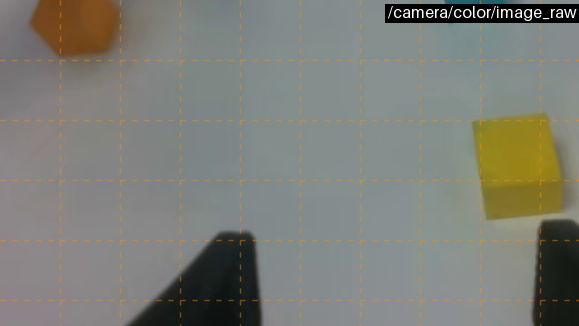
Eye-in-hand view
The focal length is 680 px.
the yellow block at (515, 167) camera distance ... 35.4 cm
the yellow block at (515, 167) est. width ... 4.1 cm
